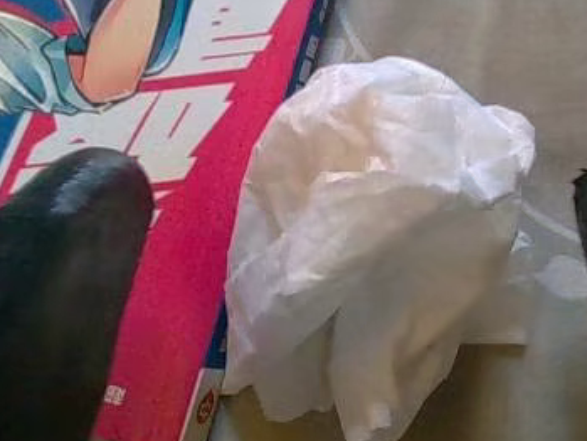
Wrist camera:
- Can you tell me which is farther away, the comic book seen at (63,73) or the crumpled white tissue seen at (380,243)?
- The comic book.
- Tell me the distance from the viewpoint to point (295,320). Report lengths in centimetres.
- 10.0 centimeters.
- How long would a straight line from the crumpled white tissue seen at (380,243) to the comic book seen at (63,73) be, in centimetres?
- 8.4 centimeters.
